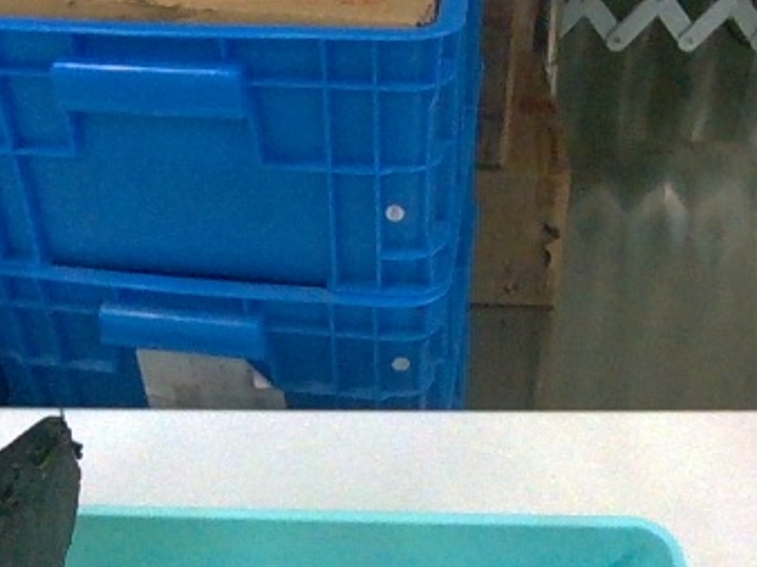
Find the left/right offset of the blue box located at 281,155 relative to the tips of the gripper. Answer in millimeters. 62mm left
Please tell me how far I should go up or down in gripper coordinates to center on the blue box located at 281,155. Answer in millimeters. 132mm down
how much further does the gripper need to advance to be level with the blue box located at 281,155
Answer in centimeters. 37.7cm
